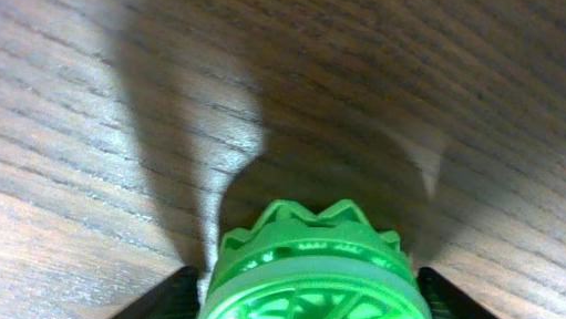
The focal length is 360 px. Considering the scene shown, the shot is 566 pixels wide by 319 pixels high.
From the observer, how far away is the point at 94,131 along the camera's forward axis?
0.08 metres

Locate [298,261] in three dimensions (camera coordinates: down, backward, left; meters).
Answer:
(0.020, -0.072, -0.003)

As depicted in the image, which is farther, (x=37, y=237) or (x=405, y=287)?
(x=37, y=237)

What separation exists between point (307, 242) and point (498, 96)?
0.05m

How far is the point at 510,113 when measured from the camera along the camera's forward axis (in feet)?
0.24

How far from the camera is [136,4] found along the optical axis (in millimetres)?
64

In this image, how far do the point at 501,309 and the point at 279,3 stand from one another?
113 mm

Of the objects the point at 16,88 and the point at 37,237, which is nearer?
the point at 16,88

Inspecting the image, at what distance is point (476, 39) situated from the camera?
67 millimetres

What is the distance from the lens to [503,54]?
0.223ft

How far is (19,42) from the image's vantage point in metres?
0.07

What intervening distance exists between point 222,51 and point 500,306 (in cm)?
11.2

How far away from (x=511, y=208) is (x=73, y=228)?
111 millimetres

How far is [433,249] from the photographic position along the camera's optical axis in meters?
0.10

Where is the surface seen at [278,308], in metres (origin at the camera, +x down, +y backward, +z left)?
(0.030, -0.073, 0.001)

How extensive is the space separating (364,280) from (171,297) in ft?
0.14

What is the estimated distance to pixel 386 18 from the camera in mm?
65

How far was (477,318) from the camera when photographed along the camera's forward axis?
0.215 ft

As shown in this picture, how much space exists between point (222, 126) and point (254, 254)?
0.03 meters

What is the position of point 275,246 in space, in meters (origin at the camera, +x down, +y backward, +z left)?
(0.018, -0.075, 0.001)
